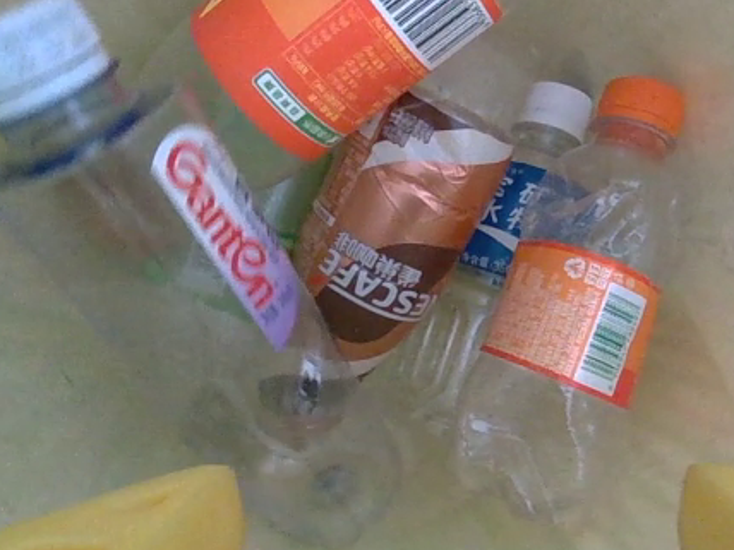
Q: If the gripper slid straight sideways into the orange cap at (x=649, y=101), which side of the orange cap at (x=649, y=101), as the camera sees it, would take the hit, left or right?
A: left
Q: To spot the orange cap at (x=649, y=101) near the end of an edge-to-edge sweep of the photo, should the sweep begin at the left or right edge?
A: left
